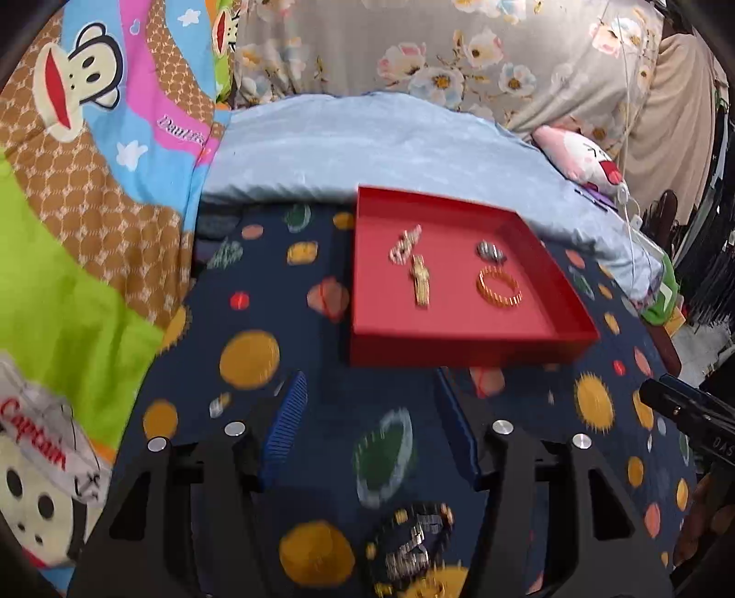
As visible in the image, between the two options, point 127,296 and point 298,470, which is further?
point 127,296

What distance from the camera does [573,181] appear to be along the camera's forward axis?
0.755 metres

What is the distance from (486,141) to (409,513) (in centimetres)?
102.7

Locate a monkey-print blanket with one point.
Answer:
(92, 183)

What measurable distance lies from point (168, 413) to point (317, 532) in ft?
0.460

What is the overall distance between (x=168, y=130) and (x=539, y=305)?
648 millimetres

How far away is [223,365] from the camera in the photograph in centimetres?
20.6

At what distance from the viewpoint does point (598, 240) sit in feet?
1.448

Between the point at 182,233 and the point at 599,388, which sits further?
the point at 182,233

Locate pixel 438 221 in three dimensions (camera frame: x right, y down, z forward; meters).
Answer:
(0.102, -0.110, 0.385)

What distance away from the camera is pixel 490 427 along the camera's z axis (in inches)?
2.90

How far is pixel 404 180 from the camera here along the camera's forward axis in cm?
41.6

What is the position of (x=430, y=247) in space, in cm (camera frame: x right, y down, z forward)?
(8.0, -6.5, 35.1)

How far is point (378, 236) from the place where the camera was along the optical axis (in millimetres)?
353

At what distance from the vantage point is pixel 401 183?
0.404m

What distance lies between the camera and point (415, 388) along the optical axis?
215 mm

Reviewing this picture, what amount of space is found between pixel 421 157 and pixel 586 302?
40.9 cm
